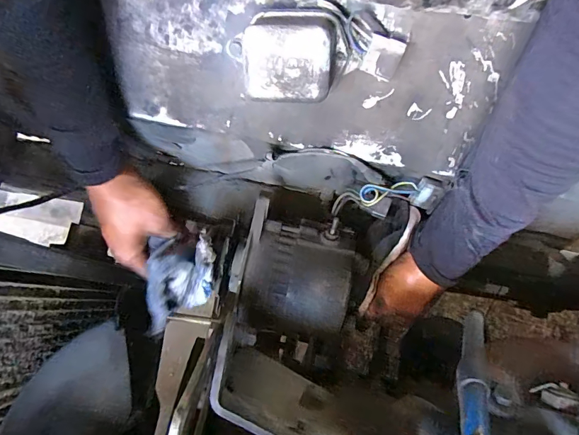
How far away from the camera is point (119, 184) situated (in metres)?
0.372

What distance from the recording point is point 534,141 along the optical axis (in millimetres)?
274

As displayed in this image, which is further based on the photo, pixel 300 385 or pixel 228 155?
pixel 228 155

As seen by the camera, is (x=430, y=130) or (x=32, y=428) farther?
(x=430, y=130)

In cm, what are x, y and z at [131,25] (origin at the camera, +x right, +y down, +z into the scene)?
(-14.1, -17.1, 35.6)

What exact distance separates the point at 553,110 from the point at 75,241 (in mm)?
510

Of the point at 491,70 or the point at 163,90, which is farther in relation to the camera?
the point at 163,90

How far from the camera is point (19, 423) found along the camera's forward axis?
0.276m

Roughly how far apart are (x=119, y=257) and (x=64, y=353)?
0.115 meters

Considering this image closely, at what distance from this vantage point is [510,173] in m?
0.293

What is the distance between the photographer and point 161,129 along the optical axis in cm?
40.3

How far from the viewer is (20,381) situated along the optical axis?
0.349m

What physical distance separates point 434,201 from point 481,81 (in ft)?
0.374

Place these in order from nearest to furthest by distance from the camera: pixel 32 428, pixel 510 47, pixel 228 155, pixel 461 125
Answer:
1. pixel 32 428
2. pixel 510 47
3. pixel 461 125
4. pixel 228 155

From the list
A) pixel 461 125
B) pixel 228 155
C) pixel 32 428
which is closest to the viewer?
pixel 32 428

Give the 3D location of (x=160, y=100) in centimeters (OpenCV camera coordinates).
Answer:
(-12.4, -11.3, 38.4)

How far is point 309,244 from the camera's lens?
0.405 metres

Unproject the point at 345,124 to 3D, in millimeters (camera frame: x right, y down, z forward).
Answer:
(52, -87, 372)

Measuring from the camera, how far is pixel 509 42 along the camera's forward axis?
322 millimetres

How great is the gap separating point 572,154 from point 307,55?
0.617ft

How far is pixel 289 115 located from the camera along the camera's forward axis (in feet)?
1.232

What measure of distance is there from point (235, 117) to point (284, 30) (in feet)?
0.407

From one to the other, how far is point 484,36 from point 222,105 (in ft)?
0.759
